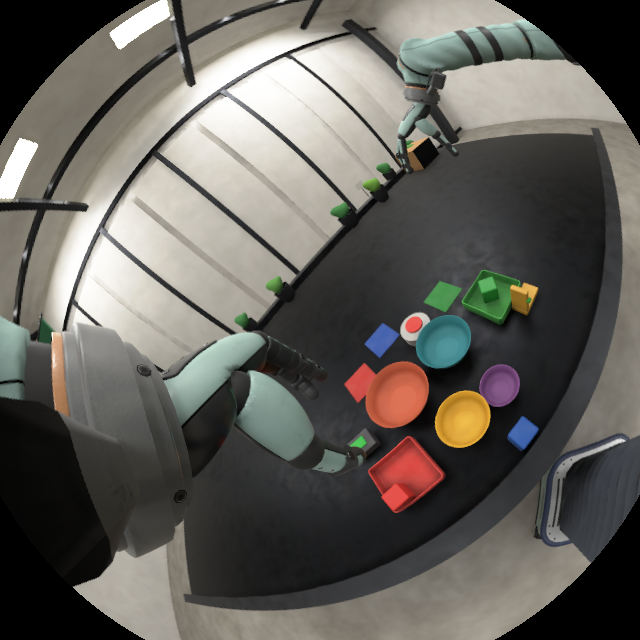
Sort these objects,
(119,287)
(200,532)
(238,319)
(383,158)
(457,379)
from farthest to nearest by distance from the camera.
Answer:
(383,158) > (119,287) > (238,319) > (200,532) > (457,379)

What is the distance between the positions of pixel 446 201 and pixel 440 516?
125.5 cm

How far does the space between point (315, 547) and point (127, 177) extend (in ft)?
13.508

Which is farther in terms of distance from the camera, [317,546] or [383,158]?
[383,158]

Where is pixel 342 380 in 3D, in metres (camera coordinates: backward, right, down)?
(-0.746, 0.079, 0.212)

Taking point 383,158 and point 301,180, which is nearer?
point 301,180

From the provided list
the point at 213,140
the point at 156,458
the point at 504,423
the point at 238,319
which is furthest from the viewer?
the point at 213,140

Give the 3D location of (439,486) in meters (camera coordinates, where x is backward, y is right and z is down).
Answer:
(-0.329, 0.259, 0.361)

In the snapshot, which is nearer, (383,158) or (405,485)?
(405,485)

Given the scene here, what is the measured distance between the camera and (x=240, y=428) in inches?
2.73

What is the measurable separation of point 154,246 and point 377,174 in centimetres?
361.1

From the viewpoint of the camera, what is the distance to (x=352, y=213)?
1.445 m

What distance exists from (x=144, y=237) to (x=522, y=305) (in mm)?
3652

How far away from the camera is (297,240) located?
119.78 inches

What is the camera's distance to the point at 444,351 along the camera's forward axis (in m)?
0.522

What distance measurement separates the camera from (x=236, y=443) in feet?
3.163

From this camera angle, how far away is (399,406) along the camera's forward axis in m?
0.528

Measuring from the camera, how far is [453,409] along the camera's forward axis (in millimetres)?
412

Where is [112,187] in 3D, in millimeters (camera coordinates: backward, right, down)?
(-1746, -3044, -1943)

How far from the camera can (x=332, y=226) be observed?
313.2cm

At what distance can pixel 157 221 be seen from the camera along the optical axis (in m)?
2.274

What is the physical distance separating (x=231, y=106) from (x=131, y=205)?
6.560 feet

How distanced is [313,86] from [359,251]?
135.19 inches
